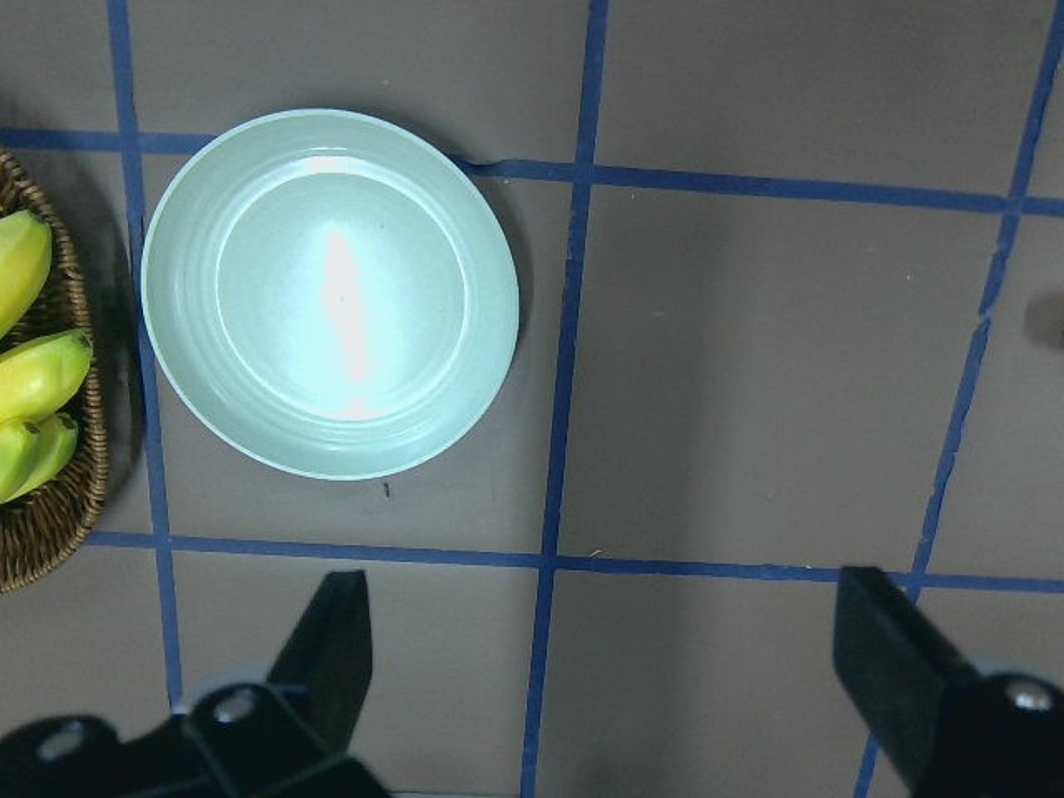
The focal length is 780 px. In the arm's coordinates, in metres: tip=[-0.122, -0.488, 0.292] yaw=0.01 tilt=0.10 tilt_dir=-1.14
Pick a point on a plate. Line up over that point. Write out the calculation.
Plate: at (330, 281)
Where the gripper would land: (555, 312)
Offset right in the picture ≈ -0.123 m
Offset up in the picture ≈ 0.022 m
Picture right, in the arm's axes = (cos(yaw), sin(yaw)) = (cos(0.01), sin(0.01)) = (1.000, 0.010)
Picture up, in the arm's axes = (-sin(yaw), cos(yaw)) = (-0.010, 1.000)
Move = offset right × picture right + offset up × picture up = -0.123 × (1.000, 0.010) + 0.022 × (-0.010, 1.000) = (-0.123, 0.021) m
Target = tip + move = (-0.122, -0.488) + (-0.123, 0.021) = (-0.245, -0.467) m
Length of the move = √((-0.123)² + 0.021²) = 0.125 m
Already lined up (within 0.02 m)? 0.125 ≥ 0.02, so no
